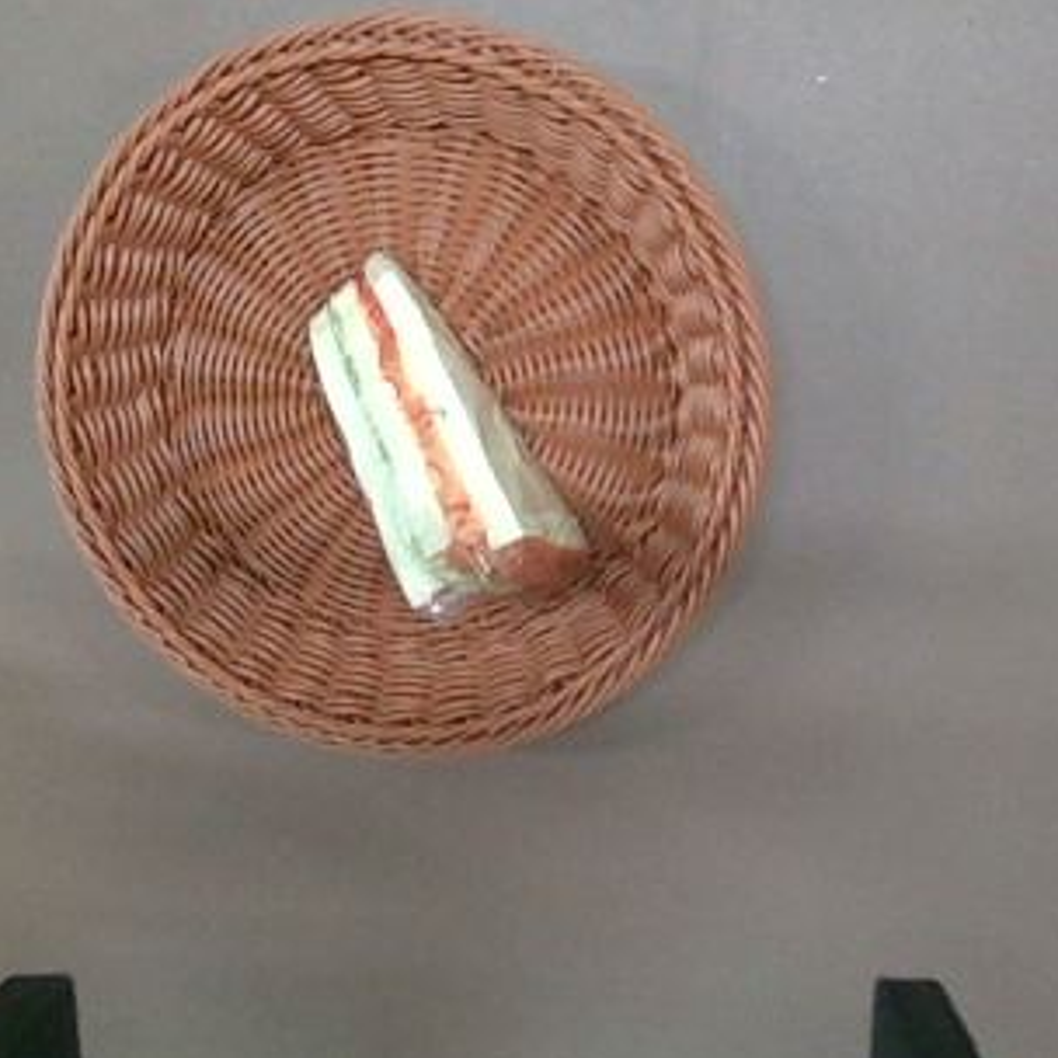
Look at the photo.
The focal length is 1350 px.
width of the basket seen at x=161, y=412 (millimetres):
289
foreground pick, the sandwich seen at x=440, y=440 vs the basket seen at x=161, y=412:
sandwich
